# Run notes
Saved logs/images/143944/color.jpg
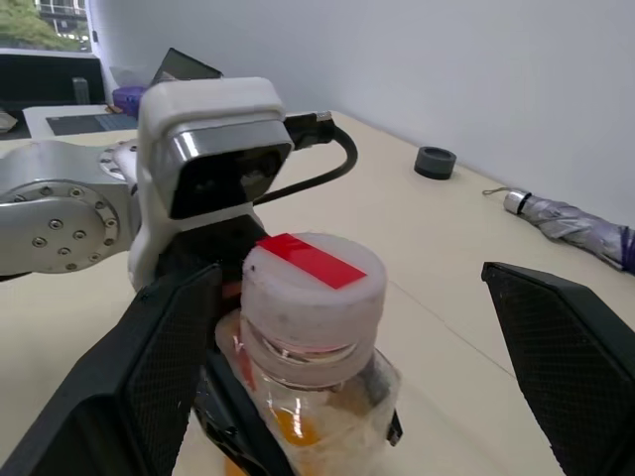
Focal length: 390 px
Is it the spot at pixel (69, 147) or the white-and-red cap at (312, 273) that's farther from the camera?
the spot at pixel (69, 147)

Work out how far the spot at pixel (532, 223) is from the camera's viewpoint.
55.6 centimetres

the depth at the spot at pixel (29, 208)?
18.5 centimetres

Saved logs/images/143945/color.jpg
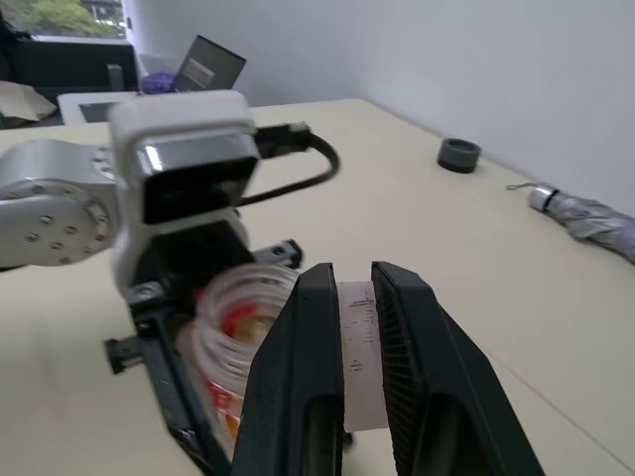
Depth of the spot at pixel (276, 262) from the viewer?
18.6 centimetres

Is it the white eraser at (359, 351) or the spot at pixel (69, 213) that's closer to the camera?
the white eraser at (359, 351)

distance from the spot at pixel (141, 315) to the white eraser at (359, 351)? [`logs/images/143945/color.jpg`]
10.2 centimetres

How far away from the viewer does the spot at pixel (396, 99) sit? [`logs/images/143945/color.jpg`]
84.7 centimetres

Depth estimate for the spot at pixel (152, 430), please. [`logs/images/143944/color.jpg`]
6.3 centimetres

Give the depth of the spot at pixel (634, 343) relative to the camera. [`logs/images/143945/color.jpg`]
35.6 centimetres

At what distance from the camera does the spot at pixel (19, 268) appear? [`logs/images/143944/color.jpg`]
20.0 centimetres

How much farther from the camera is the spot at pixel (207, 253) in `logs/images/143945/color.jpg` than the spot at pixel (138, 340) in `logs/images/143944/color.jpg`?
9.9 centimetres

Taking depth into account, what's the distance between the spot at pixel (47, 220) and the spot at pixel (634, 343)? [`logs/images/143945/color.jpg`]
47.1 centimetres

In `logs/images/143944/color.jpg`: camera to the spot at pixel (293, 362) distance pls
10.5 centimetres

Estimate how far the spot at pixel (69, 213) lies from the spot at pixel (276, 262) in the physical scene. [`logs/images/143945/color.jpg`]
11.1 centimetres

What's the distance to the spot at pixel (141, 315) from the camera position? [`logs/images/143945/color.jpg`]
15.1 centimetres

